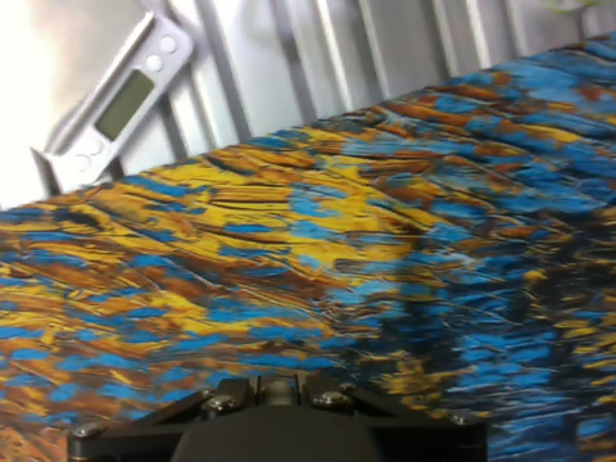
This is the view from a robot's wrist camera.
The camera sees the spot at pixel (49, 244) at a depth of 34.4 centimeters.
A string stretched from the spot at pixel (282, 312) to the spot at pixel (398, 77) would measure 15.4 centimeters.
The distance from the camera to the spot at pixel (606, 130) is 33.4 centimeters.
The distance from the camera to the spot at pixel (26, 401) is 36.6 centimeters.
